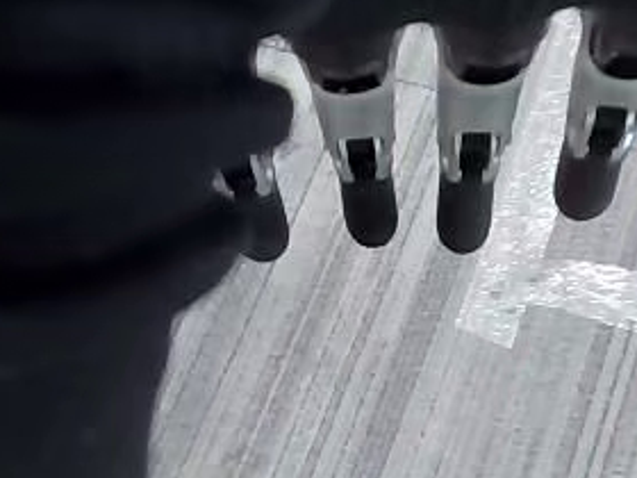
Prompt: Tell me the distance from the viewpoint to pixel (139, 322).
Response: about 62mm

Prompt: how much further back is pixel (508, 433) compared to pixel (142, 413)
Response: about 489mm

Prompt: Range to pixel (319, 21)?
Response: about 84mm

